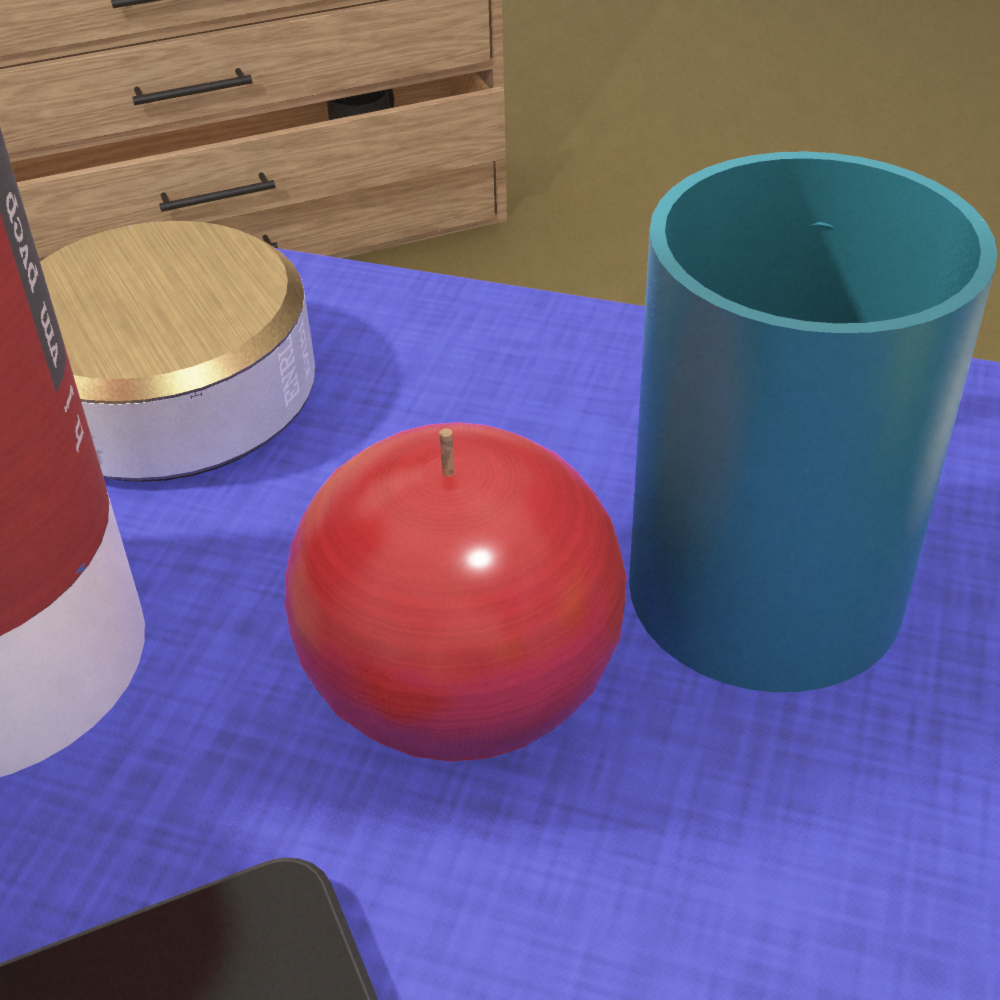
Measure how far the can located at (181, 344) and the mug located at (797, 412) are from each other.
173 mm
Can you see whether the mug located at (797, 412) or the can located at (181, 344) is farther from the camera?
the can
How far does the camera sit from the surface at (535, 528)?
261 mm
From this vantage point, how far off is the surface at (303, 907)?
262 mm
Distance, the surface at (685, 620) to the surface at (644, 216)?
1809 mm
